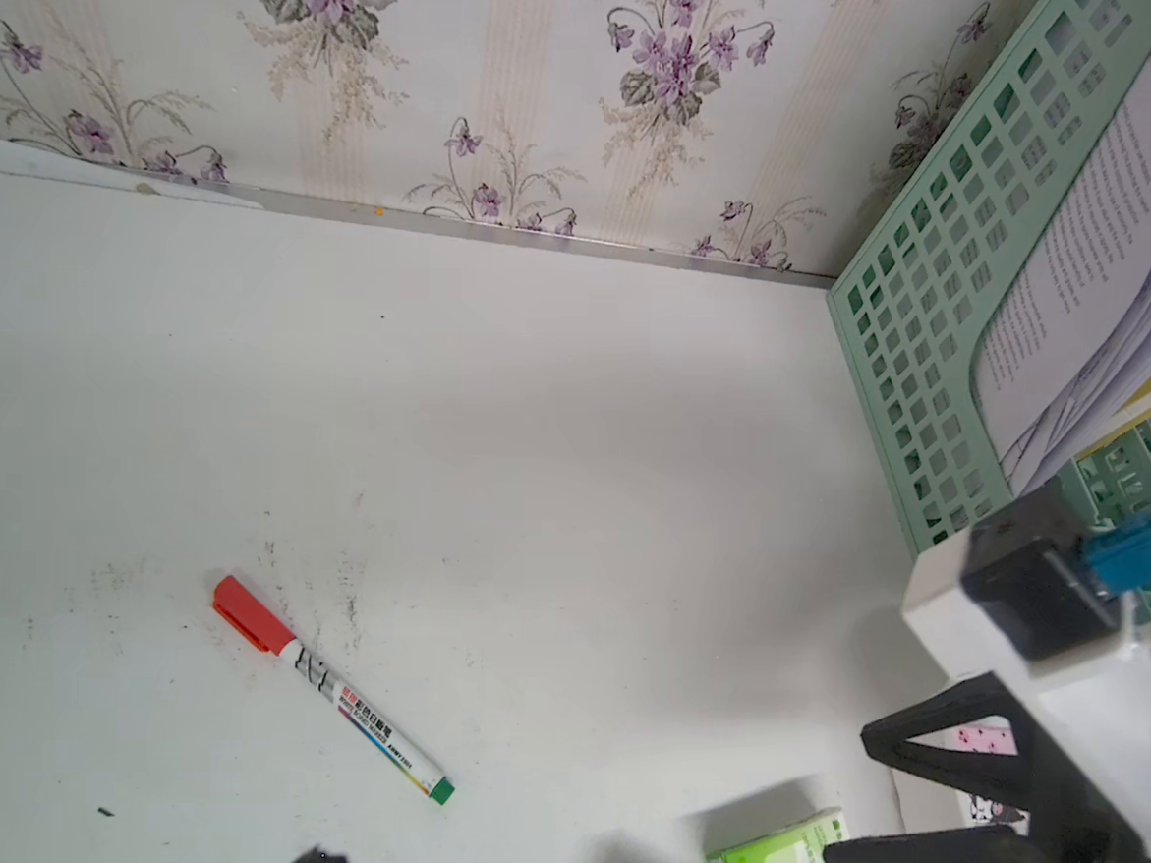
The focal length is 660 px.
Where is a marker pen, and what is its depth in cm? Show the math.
Pixel: (240, 607)
Edges: (217, 586), (447, 800)
Span in the image = √((447 - 217)² + (800 - 586)²) = 314 px
Actual span ≈ 14.2 cm
Depth = focal length × actual span / span in the image = 660 × 14.2 / 314 = 29.8 cm
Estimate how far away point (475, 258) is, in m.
0.468
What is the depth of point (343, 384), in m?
0.388
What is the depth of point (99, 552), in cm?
30.7
